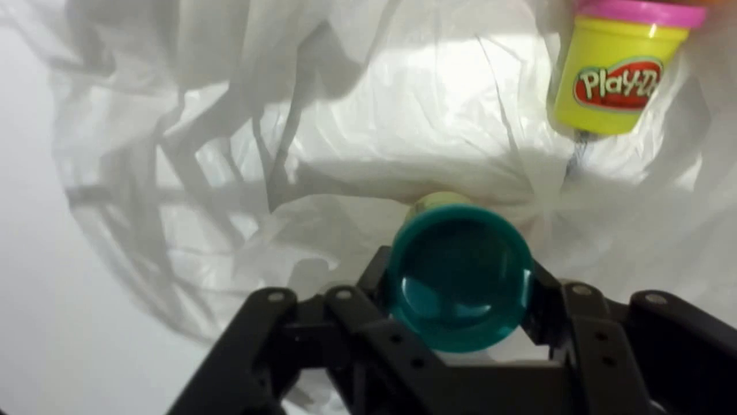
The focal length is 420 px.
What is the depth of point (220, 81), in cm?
25.1
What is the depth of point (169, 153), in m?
0.28
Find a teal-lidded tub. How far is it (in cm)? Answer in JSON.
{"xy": [461, 262], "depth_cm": 15.2}
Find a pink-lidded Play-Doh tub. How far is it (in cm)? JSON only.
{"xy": [619, 71], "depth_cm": 18.1}
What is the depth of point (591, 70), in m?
0.19
